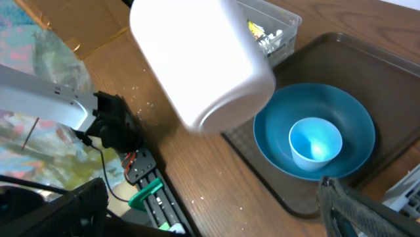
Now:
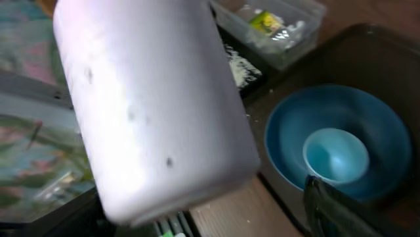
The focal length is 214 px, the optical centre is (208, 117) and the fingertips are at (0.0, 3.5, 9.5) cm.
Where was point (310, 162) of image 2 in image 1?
[294, 146]
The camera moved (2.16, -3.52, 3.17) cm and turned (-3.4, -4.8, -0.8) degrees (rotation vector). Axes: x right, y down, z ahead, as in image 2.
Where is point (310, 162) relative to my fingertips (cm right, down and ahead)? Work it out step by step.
Match in image 1: (294, 146)
Lens distortion: small
With the camera's turn undone = (294, 146) rotated by (3.4, 4.8, 0.8) degrees = (315, 135)
Disparity in y = 135 - 162 = -27 px
Pixels from centre = 135 - 117 = 18 px
Depth = (focal length × move down - pixels from centre × move ahead) / disparity = (214 × (-3.52) - 18 × 3.17) / (-27) = (-753.28 - 57.06) / (-27) = -810.34 / (-27) = 30.0 cm
Right of the camera ≈ 14.5 cm
Down from the camera ≈ 6.3 cm
From the fingertips = (right, down, depth) - fingertips = (14.5, 6.3, 30.0) - (0.0, 3.5, 9.5) = (14.5, 2.8, 20.5) cm
Between the fingers? no
